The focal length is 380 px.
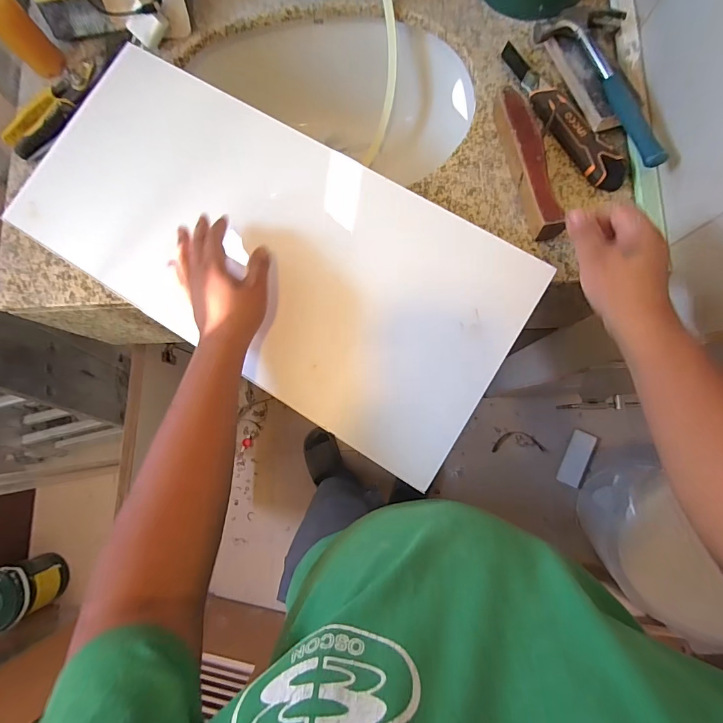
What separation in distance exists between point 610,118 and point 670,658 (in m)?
0.55

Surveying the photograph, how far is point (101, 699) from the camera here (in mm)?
213

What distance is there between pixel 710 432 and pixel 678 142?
0.37 metres

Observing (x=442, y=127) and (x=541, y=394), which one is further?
(x=541, y=394)

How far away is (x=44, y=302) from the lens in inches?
20.87

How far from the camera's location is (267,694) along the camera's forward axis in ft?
0.67

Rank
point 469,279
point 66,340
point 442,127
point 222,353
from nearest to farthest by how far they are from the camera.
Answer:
point 222,353 < point 469,279 < point 442,127 < point 66,340

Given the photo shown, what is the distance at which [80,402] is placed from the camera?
1.11 m

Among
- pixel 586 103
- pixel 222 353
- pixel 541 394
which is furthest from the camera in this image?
pixel 541 394

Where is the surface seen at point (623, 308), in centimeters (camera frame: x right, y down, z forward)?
(22.9, -4.7, 34.3)

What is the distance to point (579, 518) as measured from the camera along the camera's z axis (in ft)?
4.08

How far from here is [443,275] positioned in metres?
0.46

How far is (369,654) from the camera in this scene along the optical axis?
0.21 meters

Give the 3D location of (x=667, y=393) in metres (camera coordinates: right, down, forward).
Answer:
(0.253, 0.026, 0.324)

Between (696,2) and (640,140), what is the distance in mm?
148

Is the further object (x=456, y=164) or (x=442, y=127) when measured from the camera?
(x=442, y=127)

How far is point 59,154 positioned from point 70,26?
22.6 cm

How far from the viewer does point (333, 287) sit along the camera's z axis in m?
0.47

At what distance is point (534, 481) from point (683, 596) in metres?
0.52

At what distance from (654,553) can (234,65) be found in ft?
4.01

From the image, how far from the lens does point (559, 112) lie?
1.693 ft

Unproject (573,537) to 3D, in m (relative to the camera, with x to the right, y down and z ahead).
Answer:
(0.677, 0.564, 1.240)

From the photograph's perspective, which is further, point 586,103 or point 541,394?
point 541,394
